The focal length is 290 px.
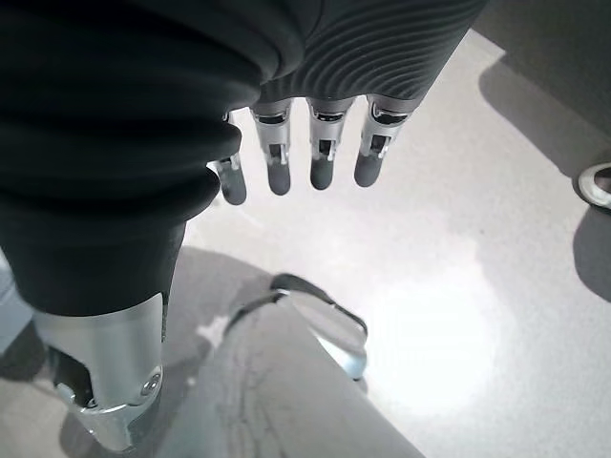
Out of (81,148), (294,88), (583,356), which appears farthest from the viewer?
(583,356)

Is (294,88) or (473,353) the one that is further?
(473,353)

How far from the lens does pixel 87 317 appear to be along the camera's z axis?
62mm

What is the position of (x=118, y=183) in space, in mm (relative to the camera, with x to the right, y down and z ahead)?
(-32, -8, 51)

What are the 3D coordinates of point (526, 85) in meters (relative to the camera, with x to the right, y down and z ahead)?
(0.476, -0.309, 0.615)

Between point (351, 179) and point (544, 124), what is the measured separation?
0.410 metres

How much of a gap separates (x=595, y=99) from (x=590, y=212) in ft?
0.800

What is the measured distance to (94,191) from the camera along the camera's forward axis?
0.166ft

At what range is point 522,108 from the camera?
23.96 inches

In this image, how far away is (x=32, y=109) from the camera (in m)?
0.042

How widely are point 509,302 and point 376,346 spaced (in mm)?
264

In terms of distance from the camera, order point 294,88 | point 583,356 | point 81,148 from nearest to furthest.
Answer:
point 81,148, point 294,88, point 583,356

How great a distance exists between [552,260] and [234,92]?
711 millimetres

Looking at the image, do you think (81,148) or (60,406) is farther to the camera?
(60,406)

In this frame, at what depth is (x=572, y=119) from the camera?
599 mm

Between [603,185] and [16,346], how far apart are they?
1.149m

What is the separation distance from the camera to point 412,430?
0.542 meters

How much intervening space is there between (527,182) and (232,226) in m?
0.604

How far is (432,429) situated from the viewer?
540 millimetres

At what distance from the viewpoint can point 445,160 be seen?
0.604 metres

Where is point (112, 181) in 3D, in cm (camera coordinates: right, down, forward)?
(-3.2, -0.9, 5.1)

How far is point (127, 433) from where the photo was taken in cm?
8.8

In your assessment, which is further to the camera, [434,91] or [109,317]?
[434,91]
